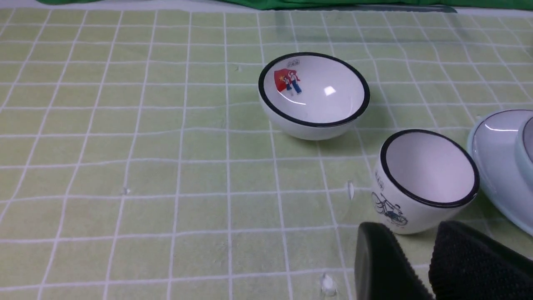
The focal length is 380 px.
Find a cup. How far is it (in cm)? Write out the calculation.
Position in the image: (426, 174)
Opposite edges: (372, 201), (467, 153)
Apparent size = √((467 - 372)² + (201 - 153)²) = 106 px
Physical size ≈ 8.3 cm
Distance from the camera = focal length · physical size / apparent size = 380 · 8.3 / 106 = 29.8 cm
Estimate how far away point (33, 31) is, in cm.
48.1
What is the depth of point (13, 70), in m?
0.433
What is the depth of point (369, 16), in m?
0.553
